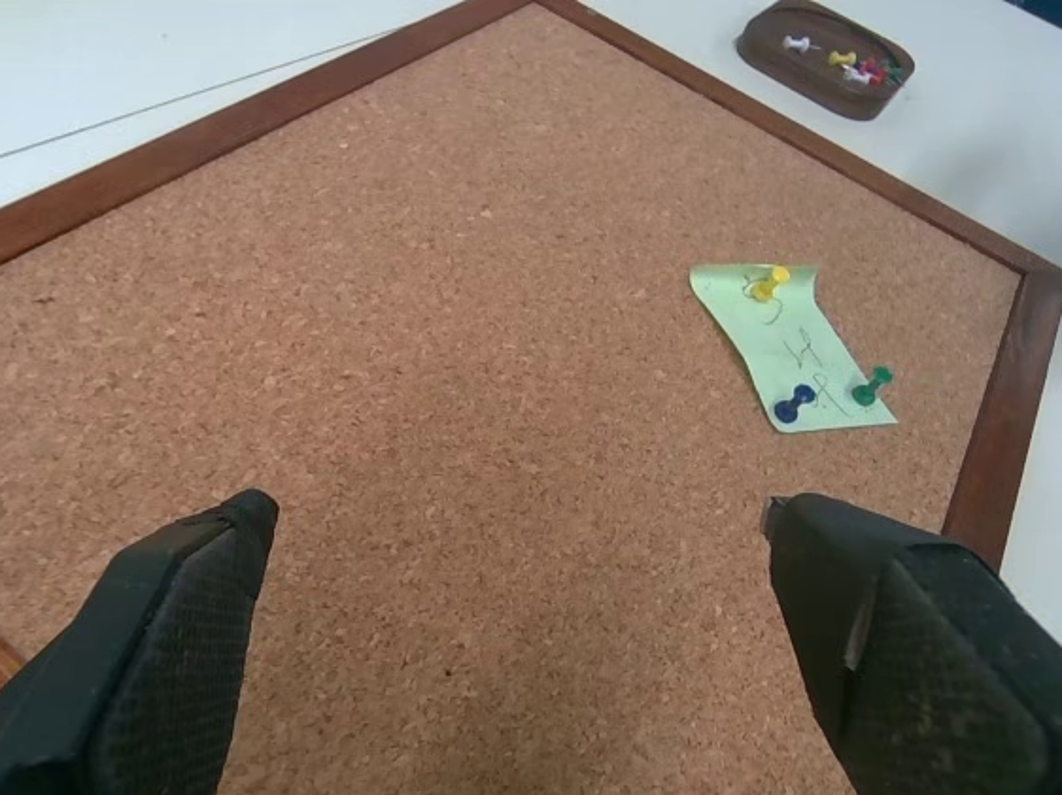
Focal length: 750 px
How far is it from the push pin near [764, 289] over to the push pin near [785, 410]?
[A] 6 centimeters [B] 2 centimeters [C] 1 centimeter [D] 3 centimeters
A

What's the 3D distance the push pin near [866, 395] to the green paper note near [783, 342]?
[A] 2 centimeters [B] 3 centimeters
B

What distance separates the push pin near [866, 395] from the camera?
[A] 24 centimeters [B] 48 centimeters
A

